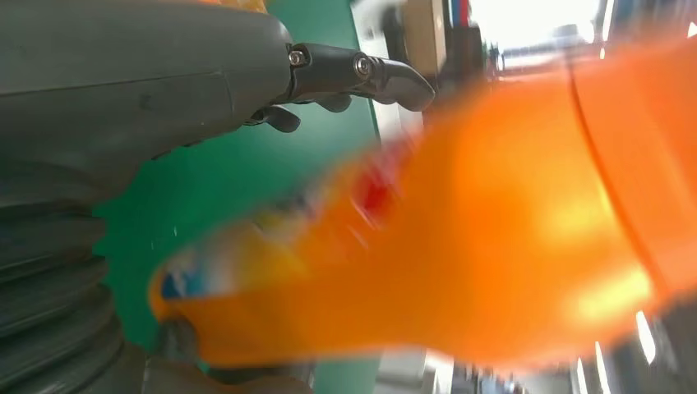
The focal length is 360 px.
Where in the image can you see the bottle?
(493, 246)

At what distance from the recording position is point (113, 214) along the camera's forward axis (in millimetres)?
273

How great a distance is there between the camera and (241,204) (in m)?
0.411
